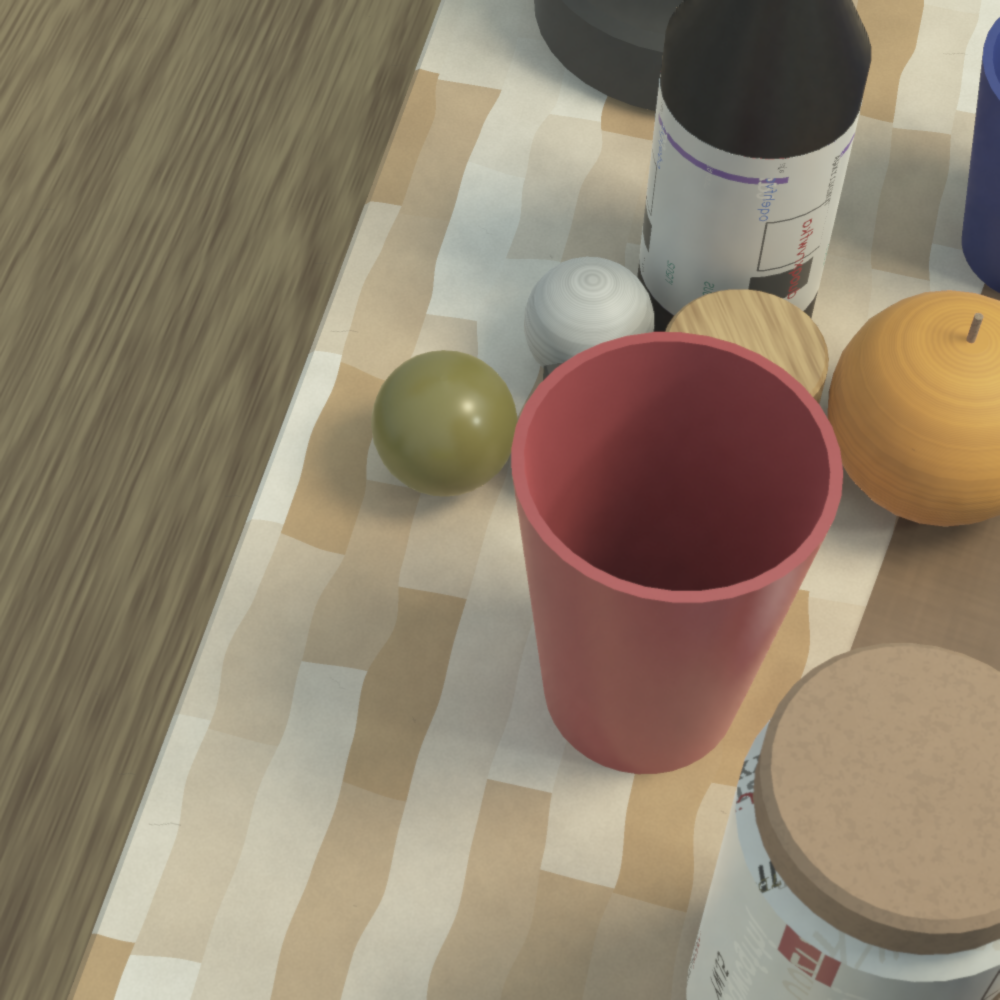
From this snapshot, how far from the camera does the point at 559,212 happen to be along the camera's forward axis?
65.7 centimetres

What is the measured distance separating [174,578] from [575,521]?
92.4cm

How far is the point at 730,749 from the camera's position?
54.7 centimetres

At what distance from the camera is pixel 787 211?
0.566 meters

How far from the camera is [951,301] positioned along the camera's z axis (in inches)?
22.04

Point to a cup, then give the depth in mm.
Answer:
[671,512], 535 mm

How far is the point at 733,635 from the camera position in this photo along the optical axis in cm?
46.7

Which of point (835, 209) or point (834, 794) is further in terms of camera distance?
point (835, 209)

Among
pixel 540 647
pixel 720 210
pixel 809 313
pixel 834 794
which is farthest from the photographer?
pixel 809 313

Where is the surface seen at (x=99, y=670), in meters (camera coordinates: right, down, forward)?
(-0.277, 0.118, 1.371)

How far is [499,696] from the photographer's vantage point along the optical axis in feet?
1.819

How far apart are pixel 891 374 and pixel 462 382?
0.394ft

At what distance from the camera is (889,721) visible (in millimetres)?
402

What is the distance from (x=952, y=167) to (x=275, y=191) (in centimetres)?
102.1

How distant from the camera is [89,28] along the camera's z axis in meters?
1.729

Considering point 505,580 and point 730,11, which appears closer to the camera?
point 730,11

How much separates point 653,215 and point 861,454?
0.098 meters

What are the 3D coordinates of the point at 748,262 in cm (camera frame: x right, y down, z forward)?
(7.3, -7.0, 58.3)
